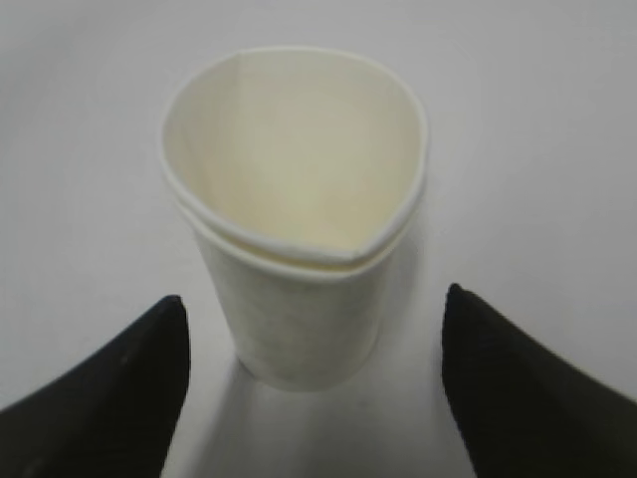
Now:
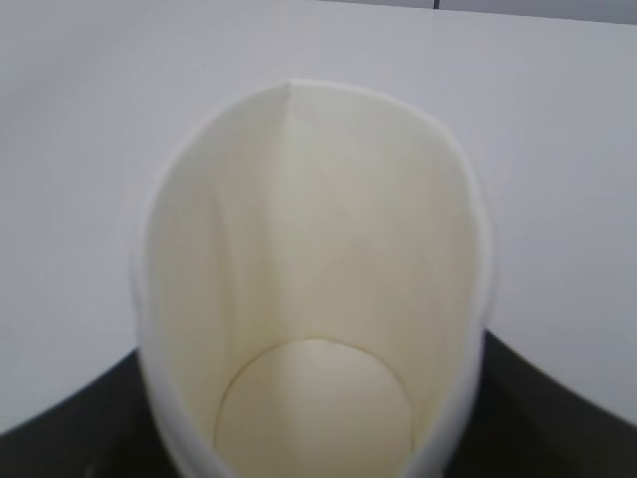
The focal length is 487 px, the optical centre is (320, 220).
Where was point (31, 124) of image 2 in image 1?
[66, 72]
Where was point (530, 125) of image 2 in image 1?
[495, 76]
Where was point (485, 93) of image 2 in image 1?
[460, 49]
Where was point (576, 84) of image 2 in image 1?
[538, 42]
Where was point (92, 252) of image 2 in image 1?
[133, 172]
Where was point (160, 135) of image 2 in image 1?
[180, 82]
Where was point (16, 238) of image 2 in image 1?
[68, 162]
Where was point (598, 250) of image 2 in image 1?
[539, 172]
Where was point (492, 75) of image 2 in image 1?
[467, 34]
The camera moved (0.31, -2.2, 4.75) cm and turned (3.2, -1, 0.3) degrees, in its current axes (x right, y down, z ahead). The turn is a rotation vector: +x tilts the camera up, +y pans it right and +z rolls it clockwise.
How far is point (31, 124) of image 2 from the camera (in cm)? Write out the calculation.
In image 1: (66, 72)
Lens distortion: small
Corrected for the turn = (66, 72) rotated by (-3.2, 1, -0.3) degrees = (80, 104)
Parallax in x = 80 − 31 = 49 px
Pixels from centre = 80 − 320 = -240 px
Depth = (focal length × move right − pixels from centre × move ahead) ÷ parallax = (487 × 0.31 − (-240) × 4.75) ÷ 49 = (150.97 − (-1140)) ÷ 49 = 1290.97 ÷ 49 = 26.3 cm
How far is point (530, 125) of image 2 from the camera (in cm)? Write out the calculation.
In image 1: (495, 76)
Lens distortion: small
Corrected for the turn = (495, 76) rotated by (-3.2, 1, -0.3) degrees = (501, 103)
Parallax in x = 501 − 530 = -29 px
Pixels from centre = 501 − 320 = 181 px
Depth = (focal length × move right − pixels from centre × move ahead) ÷ parallax = (487 × 0.31 − 181 × 4.75) ÷ (-29) = (150.97 − 859.75) ÷ (-29) = -708.78 ÷ (-29) = 24.4 cm
